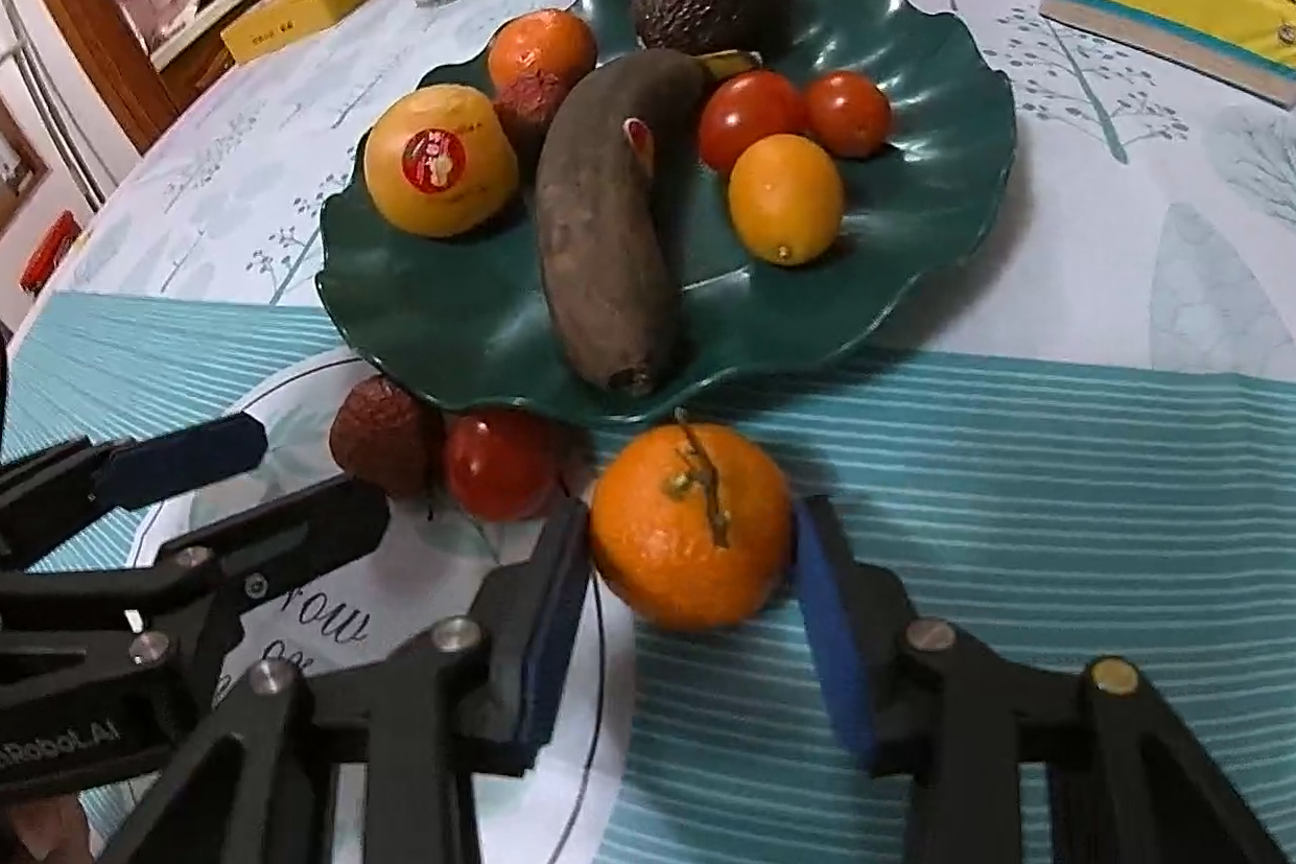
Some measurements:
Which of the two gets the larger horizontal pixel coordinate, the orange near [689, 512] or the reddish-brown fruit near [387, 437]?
the orange
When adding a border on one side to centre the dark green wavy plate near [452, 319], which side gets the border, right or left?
left
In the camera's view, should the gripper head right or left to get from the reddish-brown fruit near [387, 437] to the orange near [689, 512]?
right
